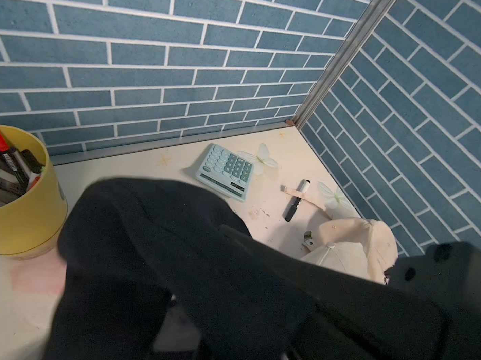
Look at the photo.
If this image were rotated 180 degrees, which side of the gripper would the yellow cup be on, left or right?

Right

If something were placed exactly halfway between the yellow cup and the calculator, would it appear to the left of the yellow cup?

No

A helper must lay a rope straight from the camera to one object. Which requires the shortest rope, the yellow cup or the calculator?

The yellow cup

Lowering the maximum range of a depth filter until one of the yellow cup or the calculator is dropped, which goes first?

The calculator

